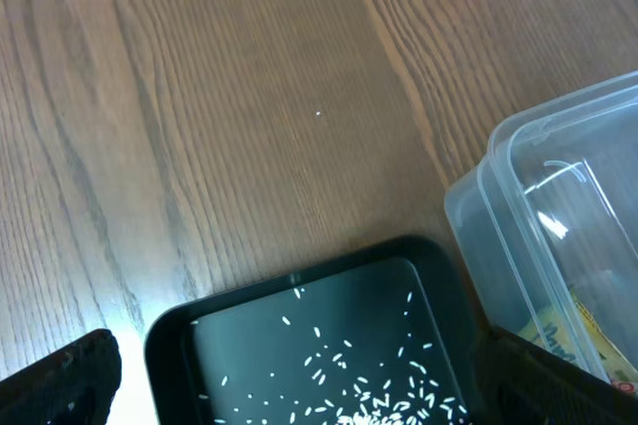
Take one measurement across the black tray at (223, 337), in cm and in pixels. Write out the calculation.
Actual size ≈ 20.4 cm
Edges: (149, 333), (476, 330)
Size in the image = √((476 - 149)² + (333 - 330)²) = 327 px
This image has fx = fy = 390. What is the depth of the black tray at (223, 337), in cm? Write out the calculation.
Distance from the camera = focal length · actual size / size in the image = 390 · 20.4 / 327 = 24.3 cm
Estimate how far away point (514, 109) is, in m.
0.288
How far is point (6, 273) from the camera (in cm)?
26.8
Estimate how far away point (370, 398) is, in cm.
25.0
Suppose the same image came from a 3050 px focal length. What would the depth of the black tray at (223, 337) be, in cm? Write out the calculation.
Distance from the camera = focal length · actual size / size in the image = 3050 · 20.4 / 327 = 190.3 cm
